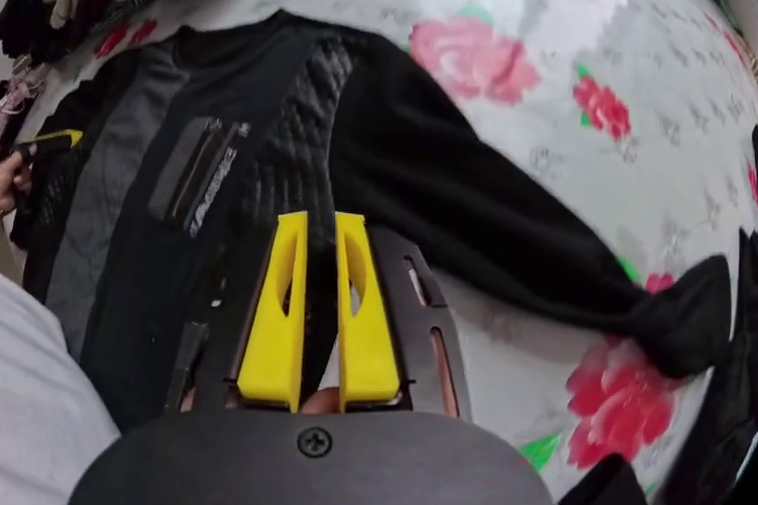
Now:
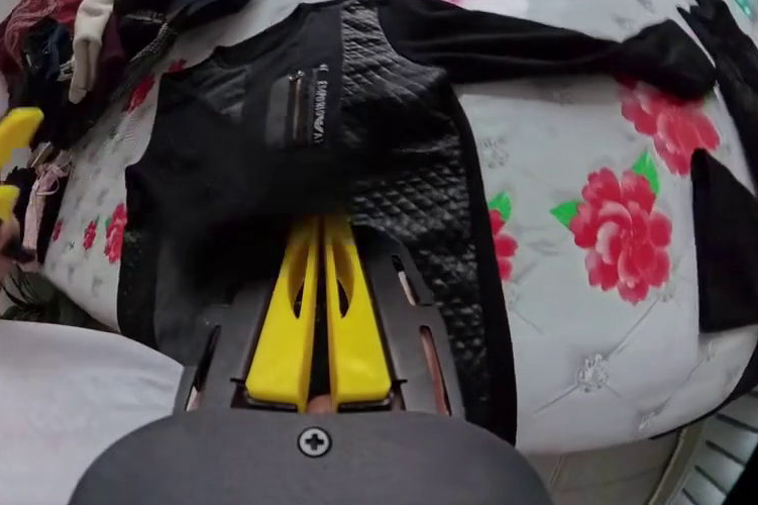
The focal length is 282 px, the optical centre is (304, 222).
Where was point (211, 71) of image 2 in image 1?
[164, 56]
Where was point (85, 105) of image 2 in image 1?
[64, 32]
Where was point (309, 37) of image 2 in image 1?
[259, 68]
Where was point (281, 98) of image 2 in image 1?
[185, 150]
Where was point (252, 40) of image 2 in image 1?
[217, 35]
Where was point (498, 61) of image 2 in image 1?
[446, 246]
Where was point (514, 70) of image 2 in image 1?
[461, 269]
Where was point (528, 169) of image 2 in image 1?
hidden
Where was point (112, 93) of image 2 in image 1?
[93, 26]
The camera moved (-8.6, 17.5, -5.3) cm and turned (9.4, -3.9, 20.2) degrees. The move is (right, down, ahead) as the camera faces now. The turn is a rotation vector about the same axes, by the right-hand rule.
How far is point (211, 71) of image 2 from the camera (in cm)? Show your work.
Match in image 1: (164, 56)
Lens distortion: too large to triangulate
Estimated depth ≈ 44.7 cm
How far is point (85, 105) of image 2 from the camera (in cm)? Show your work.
Match in image 1: (64, 32)
Lens distortion: too large to triangulate
Estimated depth ≈ 66.4 cm
